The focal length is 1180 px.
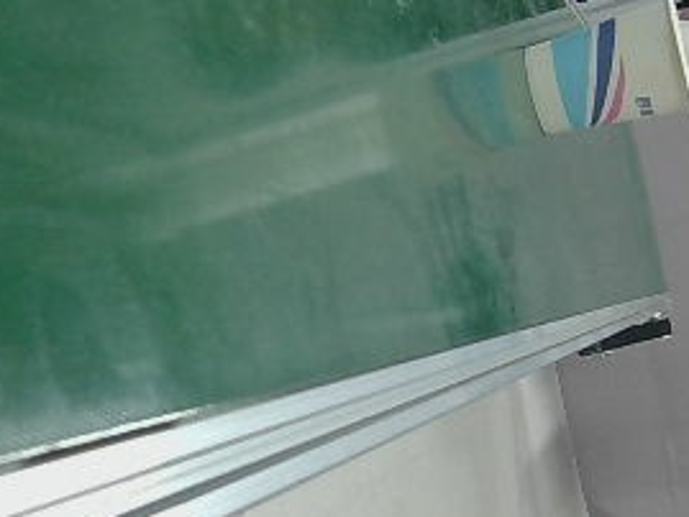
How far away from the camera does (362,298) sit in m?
0.301

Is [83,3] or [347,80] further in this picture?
[347,80]

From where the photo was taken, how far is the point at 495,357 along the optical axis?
438 millimetres

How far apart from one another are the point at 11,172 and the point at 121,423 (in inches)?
1.62

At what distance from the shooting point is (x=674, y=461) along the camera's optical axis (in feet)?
5.360

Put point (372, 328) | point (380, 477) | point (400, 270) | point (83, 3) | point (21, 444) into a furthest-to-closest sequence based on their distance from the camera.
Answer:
1. point (380, 477)
2. point (400, 270)
3. point (372, 328)
4. point (83, 3)
5. point (21, 444)

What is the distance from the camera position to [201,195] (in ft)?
0.729

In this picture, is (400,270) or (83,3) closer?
(83,3)

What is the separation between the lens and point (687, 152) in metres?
1.631

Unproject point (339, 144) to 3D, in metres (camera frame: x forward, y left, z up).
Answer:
(0.310, 0.001, 0.030)

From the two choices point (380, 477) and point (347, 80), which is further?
point (380, 477)

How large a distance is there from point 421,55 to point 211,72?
0.196 meters

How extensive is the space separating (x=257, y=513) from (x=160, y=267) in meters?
0.498

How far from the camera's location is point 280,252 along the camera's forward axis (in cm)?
25.5

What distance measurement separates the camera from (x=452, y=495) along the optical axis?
1043 mm

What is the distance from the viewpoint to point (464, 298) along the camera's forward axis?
410 millimetres

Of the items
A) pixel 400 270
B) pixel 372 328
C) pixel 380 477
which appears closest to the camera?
pixel 372 328

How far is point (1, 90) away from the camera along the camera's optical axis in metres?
0.168

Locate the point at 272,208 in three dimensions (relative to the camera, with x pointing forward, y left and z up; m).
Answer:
(0.257, 0.016, 0.011)

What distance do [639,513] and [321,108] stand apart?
1467 millimetres

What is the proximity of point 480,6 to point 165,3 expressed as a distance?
380 millimetres

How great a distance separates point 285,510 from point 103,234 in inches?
21.69

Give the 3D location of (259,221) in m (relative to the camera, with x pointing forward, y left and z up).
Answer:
(0.247, 0.018, 0.008)
